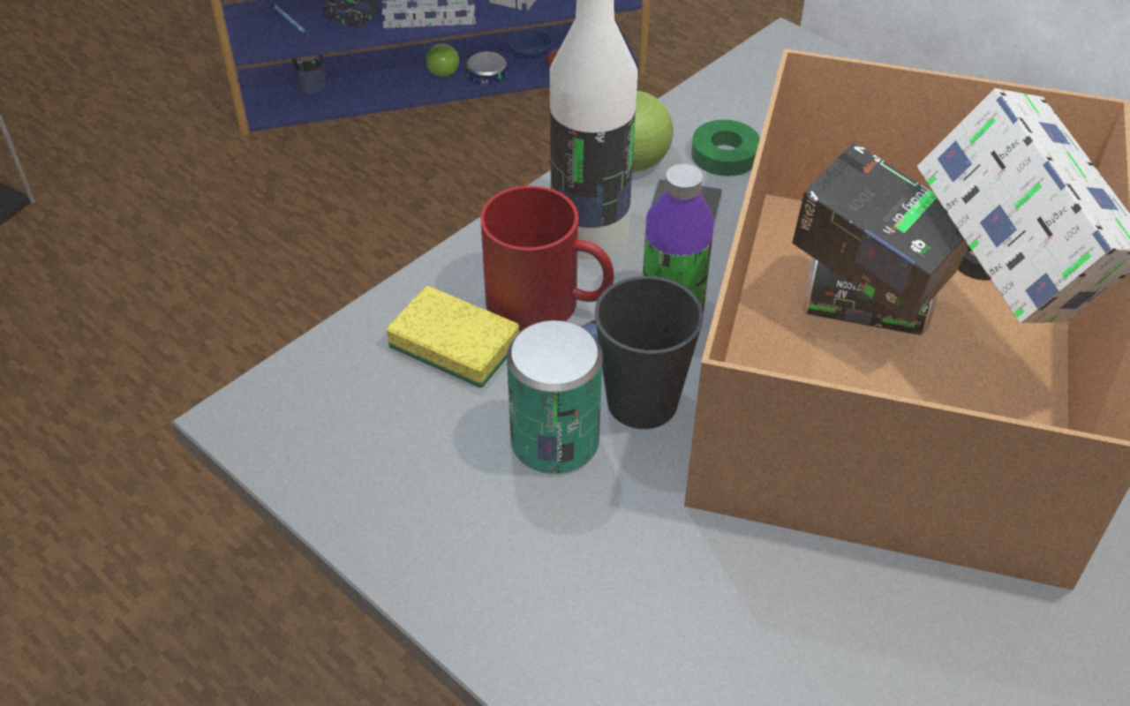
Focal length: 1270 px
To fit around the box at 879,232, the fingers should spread 9.9 cm.
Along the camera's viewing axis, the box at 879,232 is 101.7 cm out.
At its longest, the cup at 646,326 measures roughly 12.5 cm.
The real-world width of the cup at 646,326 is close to 7.5 cm.
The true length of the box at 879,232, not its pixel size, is 13.8 cm.
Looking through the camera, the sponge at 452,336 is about 110.4 cm away.
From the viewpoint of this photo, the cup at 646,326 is 106.7 cm away.
